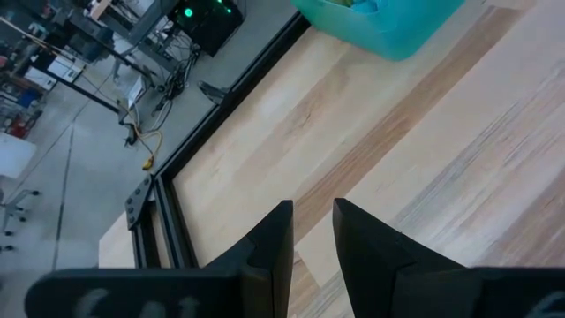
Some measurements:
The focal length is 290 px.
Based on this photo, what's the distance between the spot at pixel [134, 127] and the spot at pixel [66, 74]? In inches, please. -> 37.9 inches
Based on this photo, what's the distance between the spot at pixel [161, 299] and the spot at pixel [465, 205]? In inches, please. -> 8.1 inches
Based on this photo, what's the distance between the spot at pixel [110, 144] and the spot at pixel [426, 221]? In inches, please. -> 119.2 inches
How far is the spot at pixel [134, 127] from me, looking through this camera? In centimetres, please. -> 253.1 centimetres
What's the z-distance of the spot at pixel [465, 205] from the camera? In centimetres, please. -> 19.0 centimetres
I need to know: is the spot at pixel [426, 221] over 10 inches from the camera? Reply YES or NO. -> NO
